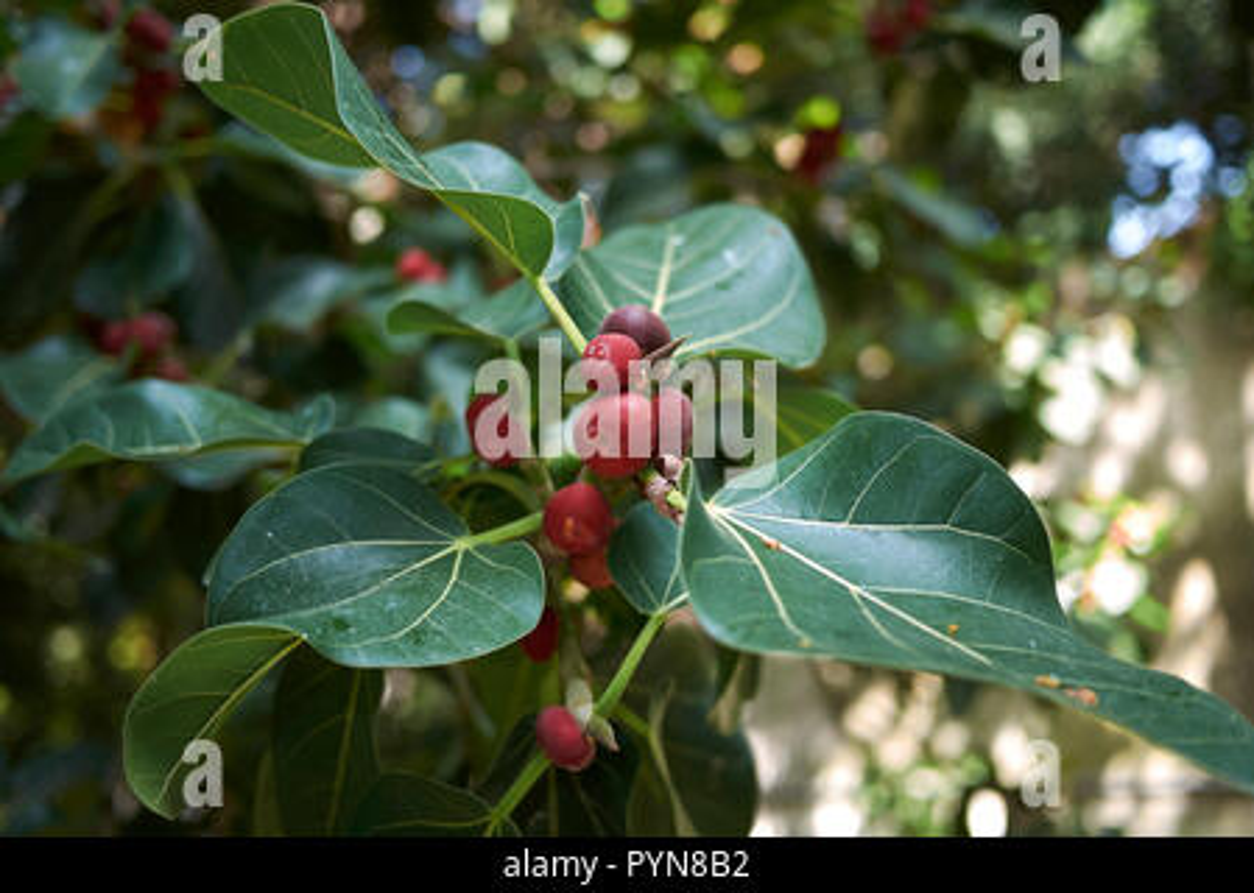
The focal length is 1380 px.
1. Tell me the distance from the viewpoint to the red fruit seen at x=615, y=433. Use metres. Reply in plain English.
About 0.269 m from the camera.
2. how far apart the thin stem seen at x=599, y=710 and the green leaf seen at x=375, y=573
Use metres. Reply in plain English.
Estimated: 0.053 m.
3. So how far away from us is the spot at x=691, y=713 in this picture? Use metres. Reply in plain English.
Around 0.388 m.
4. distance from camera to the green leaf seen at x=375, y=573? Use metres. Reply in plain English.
0.277 m, roughly.
